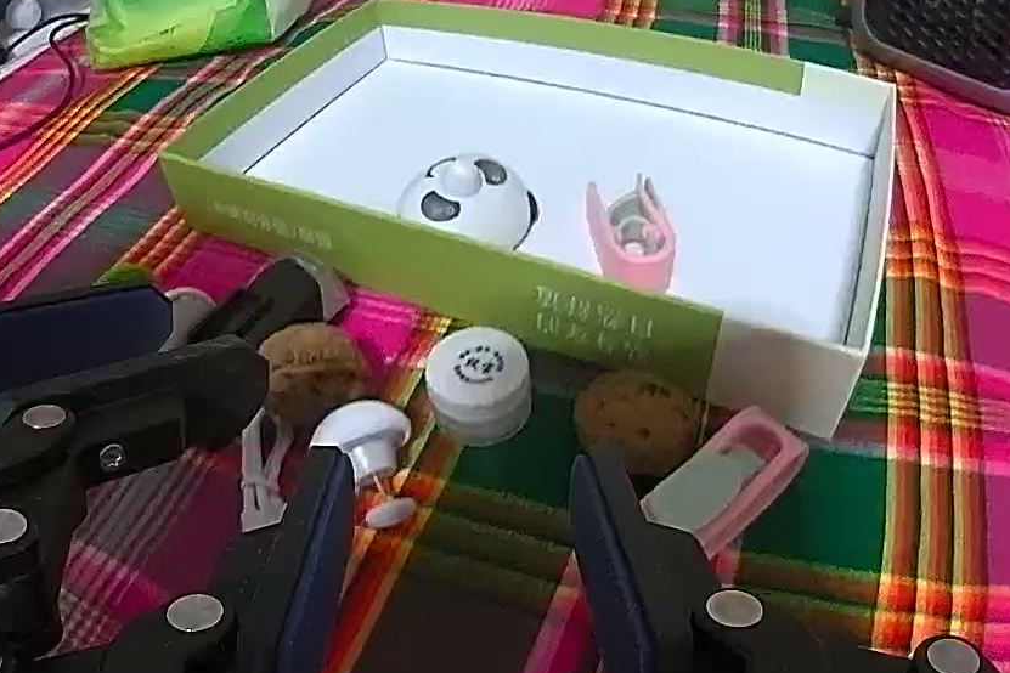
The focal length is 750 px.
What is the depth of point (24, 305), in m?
0.135
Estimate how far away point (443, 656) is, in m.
0.153
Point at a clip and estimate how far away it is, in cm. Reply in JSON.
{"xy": [631, 236], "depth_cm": 23.5}
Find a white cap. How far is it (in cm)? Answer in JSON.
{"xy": [475, 373], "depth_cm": 18.9}
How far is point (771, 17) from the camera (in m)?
0.381
